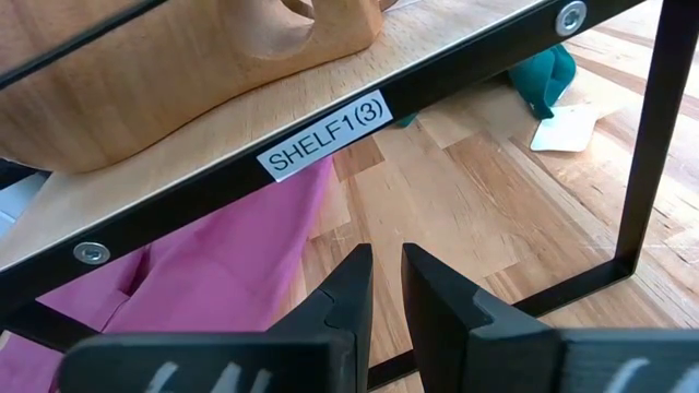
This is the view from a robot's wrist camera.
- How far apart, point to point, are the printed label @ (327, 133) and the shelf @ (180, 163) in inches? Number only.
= 1.5
